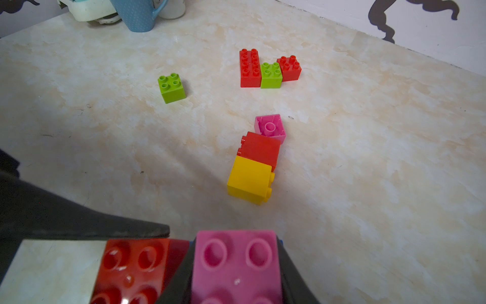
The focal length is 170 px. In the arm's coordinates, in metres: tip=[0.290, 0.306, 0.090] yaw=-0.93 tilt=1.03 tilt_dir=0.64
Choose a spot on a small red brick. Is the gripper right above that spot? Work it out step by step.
Small red brick: at (289, 69)
Spot straight below the gripper: (237, 243)
Offset right in the image ≈ 0.080 m
Offset up in the image ≈ 0.235 m
Image right, in the arm's axes = (cos(yaw), sin(yaw)) = (cos(-0.93), sin(-0.93)) = (0.598, -0.802)
Image up, in the arm's axes = (-sin(yaw), cos(yaw)) = (0.802, 0.598)
Move = offset right × image right + offset up × image up = 0.080 × (0.598, -0.802) + 0.235 × (0.802, 0.598) = (0.236, 0.076) m
Goal = tip + move = (0.290, 0.306) + (0.236, 0.076) = (0.526, 0.382) m
Distance to move = √(0.236² + 0.076²) = 0.248 m
Lined up (within 0.02 m)? 0.248 ≥ 0.02, so no
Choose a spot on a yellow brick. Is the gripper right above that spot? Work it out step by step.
Yellow brick: at (248, 179)
Spot straight below the gripper: (237, 243)
Offset right in the image ≈ 0.011 m
Offset up in the image ≈ 0.057 m
Image right, in the arm's axes = (cos(yaw), sin(yaw)) = (cos(-0.93), sin(-0.93)) = (0.598, -0.802)
Image up, in the arm's axes = (-sin(yaw), cos(yaw)) = (0.802, 0.598)
Move = offset right × image right + offset up × image up = 0.011 × (0.598, -0.802) + 0.057 × (0.802, 0.598) = (0.052, 0.025) m
Goal = tip + move = (0.290, 0.306) + (0.052, 0.025) = (0.342, 0.331) m
Distance to move = √(0.052² + 0.025²) = 0.058 m
Lined up (within 0.02 m)? 0.058 ≥ 0.02, so no
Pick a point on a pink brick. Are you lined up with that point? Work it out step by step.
Pink brick: at (237, 265)
Spot straight below the gripper: (237, 243)
Offset right in the image ≈ -0.001 m
Offset up in the image ≈ -0.009 m
Image right, in the arm's axes = (cos(yaw), sin(yaw)) = (cos(-0.93), sin(-0.93)) = (0.598, -0.802)
Image up, in the arm's axes = (-sin(yaw), cos(yaw)) = (0.802, 0.598)
Move = offset right × image right + offset up × image up = -0.001 × (0.598, -0.802) + (-0.009) × (0.802, 0.598) = (-0.008, -0.005) m
Goal = tip + move = (0.290, 0.306) + (-0.008, -0.005) = (0.282, 0.301) m
Distance to move = √((-0.008)² + (-0.005)²) = 0.009 m
Lined up (within 0.02 m)? 0.009 < 0.02, so yes
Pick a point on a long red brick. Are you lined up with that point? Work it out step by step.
Long red brick: at (248, 69)
Spot straight below the gripper: (237, 243)
Offset right in the image ≈ 0.015 m
Offset up in the image ≈ 0.233 m
Image right, in the arm's axes = (cos(yaw), sin(yaw)) = (cos(-0.93), sin(-0.93)) = (0.598, -0.802)
Image up, in the arm's axes = (-sin(yaw), cos(yaw)) = (0.802, 0.598)
Move = offset right × image right + offset up × image up = 0.015 × (0.598, -0.802) + 0.233 × (0.802, 0.598) = (0.196, 0.127) m
Goal = tip + move = (0.290, 0.306) + (0.196, 0.127) = (0.486, 0.433) m
Distance to move = √(0.196² + 0.127²) = 0.234 m
Lined up (within 0.02 m)? 0.234 ≥ 0.02, so no
